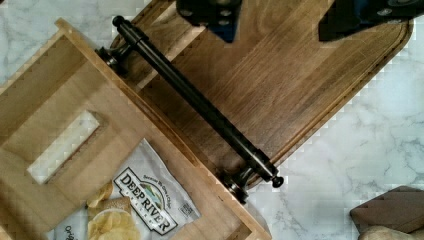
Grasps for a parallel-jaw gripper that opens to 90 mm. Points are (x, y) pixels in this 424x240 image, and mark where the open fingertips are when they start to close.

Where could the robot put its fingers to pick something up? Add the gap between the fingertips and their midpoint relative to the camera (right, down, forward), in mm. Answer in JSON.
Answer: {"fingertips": [[59, 133], [84, 164]], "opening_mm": 59, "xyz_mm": [-206, 45, 440]}

